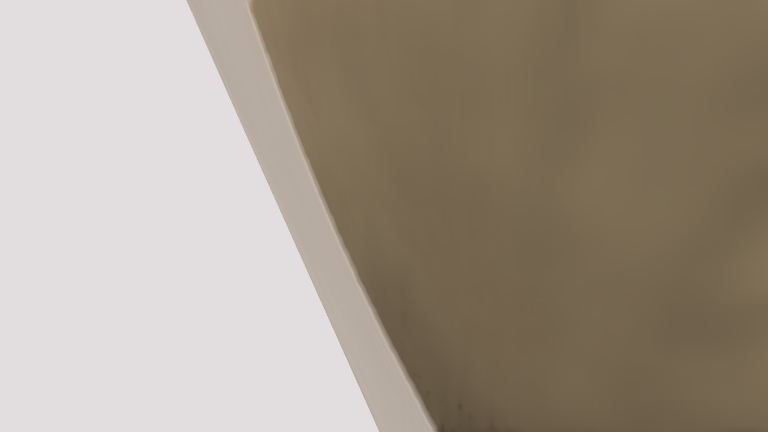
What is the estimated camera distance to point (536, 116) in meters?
0.116

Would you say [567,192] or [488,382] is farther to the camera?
[488,382]

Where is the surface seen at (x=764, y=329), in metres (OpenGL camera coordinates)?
(0.104, -0.031, -0.081)

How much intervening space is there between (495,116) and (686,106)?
0.219ft

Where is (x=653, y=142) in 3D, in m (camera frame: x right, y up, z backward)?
(0.079, 0.021, -0.086)

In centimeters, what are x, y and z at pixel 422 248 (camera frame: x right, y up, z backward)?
(3.6, -3.0, -27.6)

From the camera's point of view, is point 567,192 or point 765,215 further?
point 567,192

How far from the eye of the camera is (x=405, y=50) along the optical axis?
6.95 inches

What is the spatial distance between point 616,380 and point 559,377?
0.133 feet

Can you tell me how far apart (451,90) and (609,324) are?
130 millimetres

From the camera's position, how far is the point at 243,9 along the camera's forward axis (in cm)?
1.7

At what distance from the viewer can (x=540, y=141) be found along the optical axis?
119 mm

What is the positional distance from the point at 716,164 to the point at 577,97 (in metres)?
0.041

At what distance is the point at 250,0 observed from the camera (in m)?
0.540

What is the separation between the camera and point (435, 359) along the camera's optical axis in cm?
38.8

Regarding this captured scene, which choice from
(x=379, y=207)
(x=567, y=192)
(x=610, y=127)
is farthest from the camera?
(x=379, y=207)

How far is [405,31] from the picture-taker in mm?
169

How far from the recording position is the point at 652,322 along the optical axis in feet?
0.353

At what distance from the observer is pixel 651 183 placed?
0.091 meters

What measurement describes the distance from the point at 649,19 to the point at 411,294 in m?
0.329

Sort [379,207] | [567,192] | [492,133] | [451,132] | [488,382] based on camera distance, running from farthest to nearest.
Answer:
[379,207]
[488,382]
[451,132]
[492,133]
[567,192]

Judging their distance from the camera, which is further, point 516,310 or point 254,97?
point 516,310

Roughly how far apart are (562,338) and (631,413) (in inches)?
1.48
